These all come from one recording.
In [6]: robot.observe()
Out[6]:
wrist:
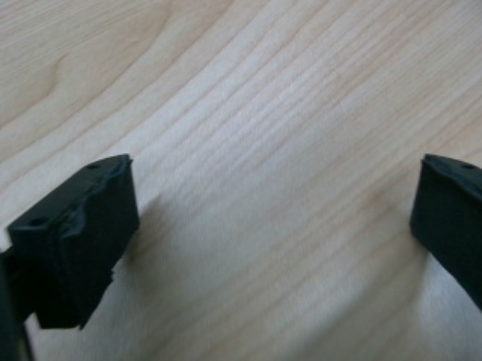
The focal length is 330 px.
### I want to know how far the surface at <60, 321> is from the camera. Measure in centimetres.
About 6.5 centimetres.

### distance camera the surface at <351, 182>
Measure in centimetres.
About 10.4 centimetres.

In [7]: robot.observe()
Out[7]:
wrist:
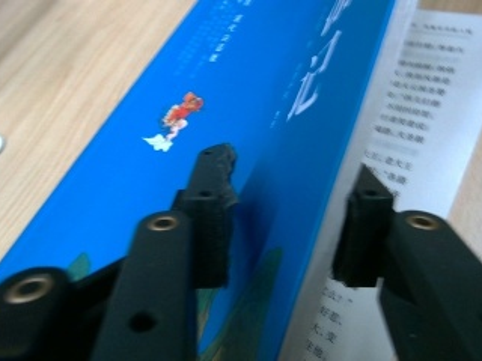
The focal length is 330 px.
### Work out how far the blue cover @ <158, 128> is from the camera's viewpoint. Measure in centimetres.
About 18.0 centimetres.

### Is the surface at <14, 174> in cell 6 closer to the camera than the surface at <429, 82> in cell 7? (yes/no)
Yes.

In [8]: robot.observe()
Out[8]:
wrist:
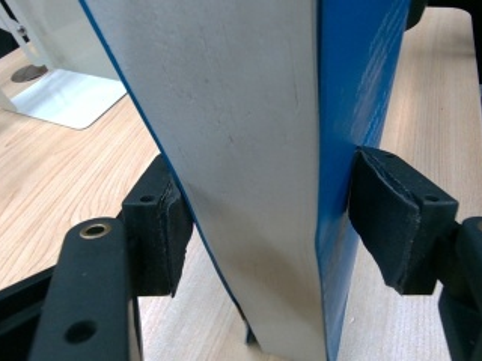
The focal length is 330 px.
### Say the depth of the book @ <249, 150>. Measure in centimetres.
About 7.0 centimetres.

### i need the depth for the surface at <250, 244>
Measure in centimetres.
About 9.3 centimetres.

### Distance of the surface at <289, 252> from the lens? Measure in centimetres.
About 8.9 centimetres.

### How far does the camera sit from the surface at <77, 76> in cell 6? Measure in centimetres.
About 12.3 centimetres.

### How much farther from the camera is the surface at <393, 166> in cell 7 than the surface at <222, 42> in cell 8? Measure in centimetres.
9.7 centimetres.

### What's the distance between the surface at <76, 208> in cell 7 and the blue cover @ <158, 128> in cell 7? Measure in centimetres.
About 6.0 centimetres.

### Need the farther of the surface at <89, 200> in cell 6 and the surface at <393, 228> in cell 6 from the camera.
The surface at <393, 228> in cell 6.

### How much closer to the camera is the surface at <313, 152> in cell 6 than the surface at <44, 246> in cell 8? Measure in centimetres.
12.9 centimetres.

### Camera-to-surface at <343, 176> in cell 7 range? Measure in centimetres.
About 7.9 centimetres.

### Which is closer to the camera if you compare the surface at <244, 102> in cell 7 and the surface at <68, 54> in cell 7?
The surface at <244, 102> in cell 7.

